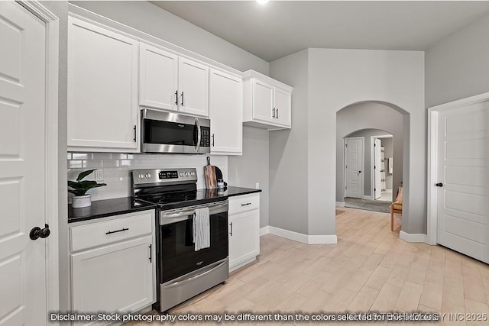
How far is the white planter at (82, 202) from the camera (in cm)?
190.1
